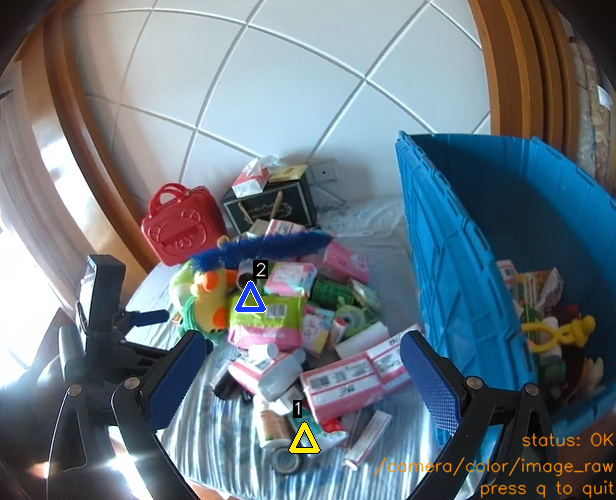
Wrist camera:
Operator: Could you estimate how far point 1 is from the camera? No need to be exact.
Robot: about 31 cm
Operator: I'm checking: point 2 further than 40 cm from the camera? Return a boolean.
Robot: true
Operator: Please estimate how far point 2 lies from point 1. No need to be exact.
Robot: about 29 cm
